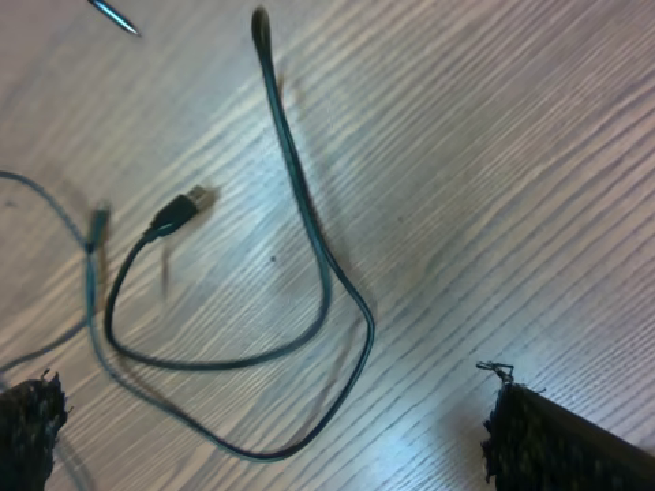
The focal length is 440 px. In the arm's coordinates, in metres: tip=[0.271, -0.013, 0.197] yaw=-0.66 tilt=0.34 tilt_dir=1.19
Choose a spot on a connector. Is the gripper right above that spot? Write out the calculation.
Connector: pixel (191, 203)
Spot straight below the gripper: (310, 264)
Offset right in the image ≈ -0.082 m
Offset up in the image ≈ 0.040 m
Image right, in the arm's axes = (cos(yaw), sin(yaw)) = (cos(-0.66), sin(-0.66)) = (0.790, -0.613)
Image up, in the arm's axes = (-sin(yaw), cos(yaw)) = (0.613, 0.790)
Move = offset right * image right + offset up * image up = -0.082 * (0.790, -0.613) + 0.040 * (0.613, 0.790) = (-0.040, 0.082) m
New position = tip + move = (0.271, -0.013) + (-0.040, 0.082) = (0.231, 0.069) m
Length of the move = sqrt((-0.040)^2 + 0.082^2) = 0.091 m
Lined up (within 0.02 m)? 0.091 >= 0.02, so no
